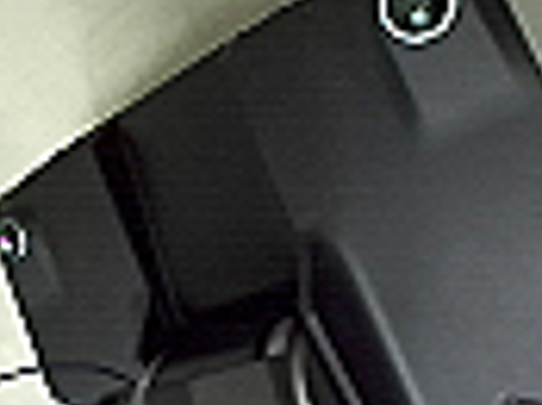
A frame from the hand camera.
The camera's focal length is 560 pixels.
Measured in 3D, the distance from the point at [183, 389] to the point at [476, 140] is 0.310 metres.
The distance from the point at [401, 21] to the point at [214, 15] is 0.429 metres.
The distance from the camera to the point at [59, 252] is 0.646 metres.
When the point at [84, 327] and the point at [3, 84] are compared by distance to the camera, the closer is the point at [84, 327].
